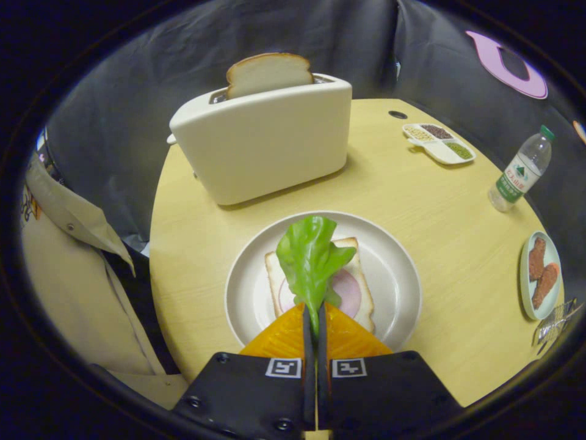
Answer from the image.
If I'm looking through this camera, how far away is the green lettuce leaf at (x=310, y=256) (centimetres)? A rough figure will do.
Roughly 14 cm from the viewpoint.

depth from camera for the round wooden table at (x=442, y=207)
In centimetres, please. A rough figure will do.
Depth: 25 cm.

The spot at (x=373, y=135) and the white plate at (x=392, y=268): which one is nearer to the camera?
Should be the white plate at (x=392, y=268).

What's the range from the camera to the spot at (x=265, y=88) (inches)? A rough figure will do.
I'd estimate 6 in.

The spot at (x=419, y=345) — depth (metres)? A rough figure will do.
0.15 m, roughly.

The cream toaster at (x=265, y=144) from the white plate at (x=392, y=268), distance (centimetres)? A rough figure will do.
It's about 20 cm.

